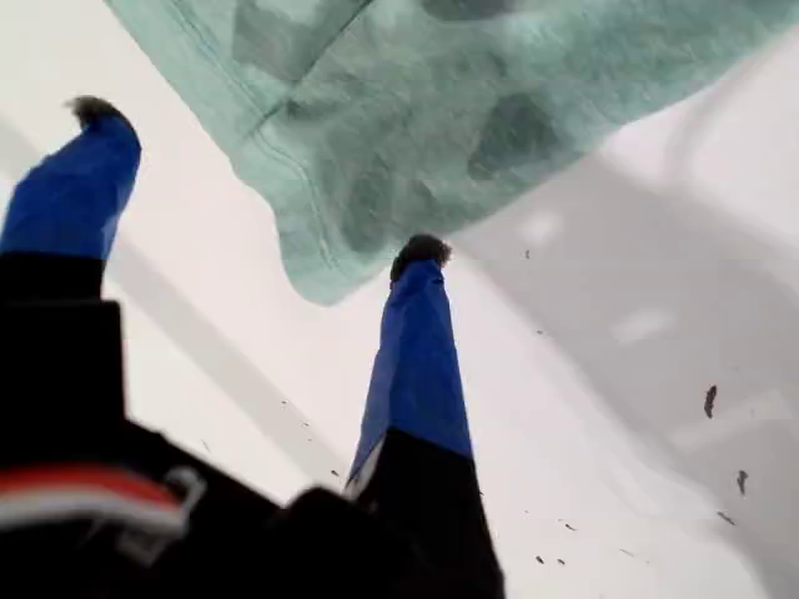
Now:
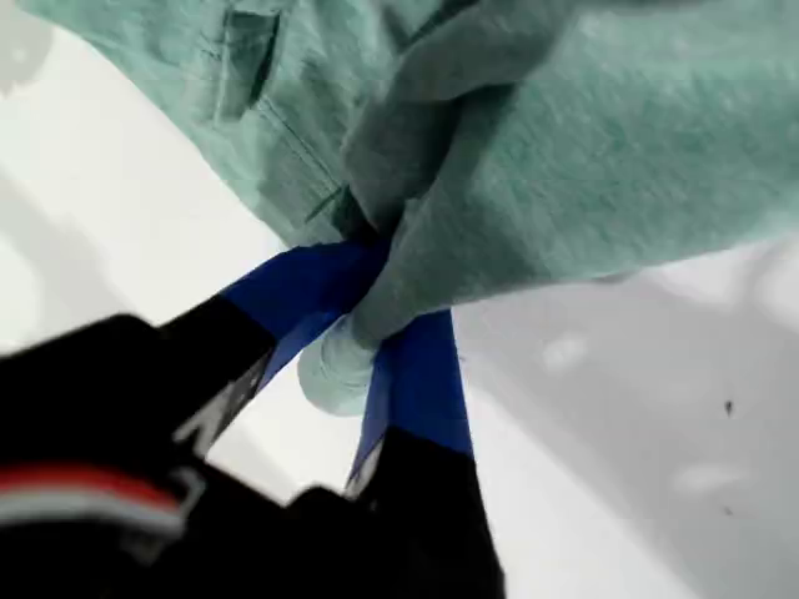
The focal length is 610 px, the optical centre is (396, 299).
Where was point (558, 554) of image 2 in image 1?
[472, 399]
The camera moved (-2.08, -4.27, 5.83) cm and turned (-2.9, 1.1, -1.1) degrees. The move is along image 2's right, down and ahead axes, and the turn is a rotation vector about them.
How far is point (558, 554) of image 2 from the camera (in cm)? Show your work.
Same point in image 1: (472, 399)
Lens distortion: small
With the camera's turn undone = (472, 399) rotated by (2.9, -1.1, 1.1) degrees = (458, 369)
Shift in y = 369 − 554 = -185 px
Pixels from centre = 369 − 299 = 70 px
Depth = (focal length × move down − pixels from centre × move ahead) / shift = (610 × (-4.27) − 70 × 5.83) / (-185) = (-2604.7 − 408.1) / (-185) = -3012.8 / (-185) = 16.3 cm
